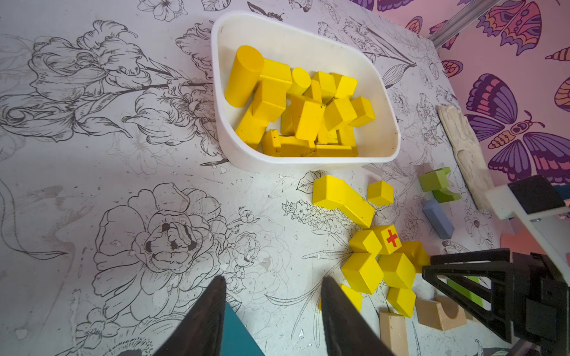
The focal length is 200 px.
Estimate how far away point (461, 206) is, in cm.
40.9
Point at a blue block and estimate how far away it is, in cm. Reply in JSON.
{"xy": [434, 211], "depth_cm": 33.9}
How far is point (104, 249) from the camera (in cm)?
16.1
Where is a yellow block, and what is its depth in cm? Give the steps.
Position in the image: (248, 61)
Edge pixels: (230, 72), (257, 81)
Size in pixels = sqrt((257 - 230)^2 + (81 - 72)^2) = 28 px
Actual size ≈ 3.0 cm
Distance = focal length * actual size / size in pixels = 200 * 3.0 / 28 = 21.4 cm
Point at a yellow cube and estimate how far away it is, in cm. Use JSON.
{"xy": [361, 270], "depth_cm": 22.4}
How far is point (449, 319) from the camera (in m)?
0.260
